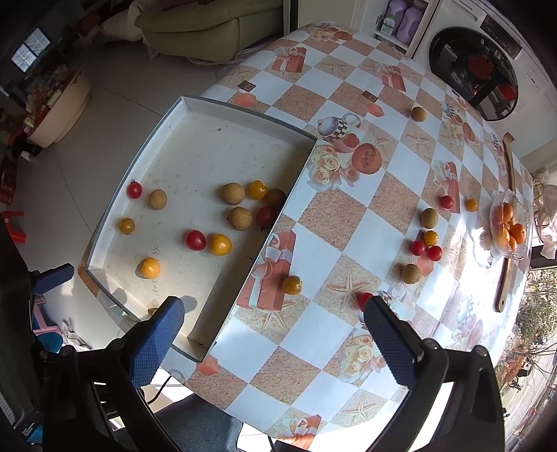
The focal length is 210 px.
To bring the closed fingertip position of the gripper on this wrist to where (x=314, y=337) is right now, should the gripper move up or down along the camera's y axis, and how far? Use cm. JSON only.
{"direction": "down", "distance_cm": 8.0}

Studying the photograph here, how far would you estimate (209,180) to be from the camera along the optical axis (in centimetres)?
25.4

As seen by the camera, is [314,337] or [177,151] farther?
[177,151]

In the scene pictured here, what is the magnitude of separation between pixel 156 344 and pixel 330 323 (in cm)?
20.0

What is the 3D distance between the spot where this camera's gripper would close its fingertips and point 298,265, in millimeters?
116

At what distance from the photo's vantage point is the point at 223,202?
25.0 centimetres

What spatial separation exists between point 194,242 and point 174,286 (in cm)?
6.4

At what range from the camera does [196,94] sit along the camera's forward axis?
954mm

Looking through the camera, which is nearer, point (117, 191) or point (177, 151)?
point (117, 191)

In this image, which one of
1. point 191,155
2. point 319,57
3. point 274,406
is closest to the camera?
point 274,406

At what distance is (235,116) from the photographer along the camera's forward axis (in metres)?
0.253

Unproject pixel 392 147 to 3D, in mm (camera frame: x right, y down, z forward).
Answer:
(174, -132, 260)

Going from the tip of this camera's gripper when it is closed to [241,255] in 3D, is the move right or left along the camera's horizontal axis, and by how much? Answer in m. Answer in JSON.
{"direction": "left", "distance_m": 0.038}

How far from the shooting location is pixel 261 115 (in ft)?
0.774

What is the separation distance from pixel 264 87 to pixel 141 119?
1119mm

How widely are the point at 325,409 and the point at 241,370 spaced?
4.95 inches

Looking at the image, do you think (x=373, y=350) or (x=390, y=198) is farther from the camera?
(x=390, y=198)

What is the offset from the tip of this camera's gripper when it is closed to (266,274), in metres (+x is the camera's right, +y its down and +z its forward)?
(-0.009, 0.006, 0.112)

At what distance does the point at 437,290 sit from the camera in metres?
0.226

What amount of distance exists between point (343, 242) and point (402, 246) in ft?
0.270

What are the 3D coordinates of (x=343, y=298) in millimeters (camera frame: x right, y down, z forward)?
(82, 71, 233)

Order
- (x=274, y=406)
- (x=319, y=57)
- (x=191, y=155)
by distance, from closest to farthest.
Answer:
(x=274, y=406)
(x=191, y=155)
(x=319, y=57)

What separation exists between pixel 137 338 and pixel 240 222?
0.552 ft

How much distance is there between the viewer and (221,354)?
0.228 metres

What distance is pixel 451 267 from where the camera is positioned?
0.752 feet

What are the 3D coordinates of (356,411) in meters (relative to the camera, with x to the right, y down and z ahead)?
(0.114, 0.238, 0.205)

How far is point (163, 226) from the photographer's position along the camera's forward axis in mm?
247
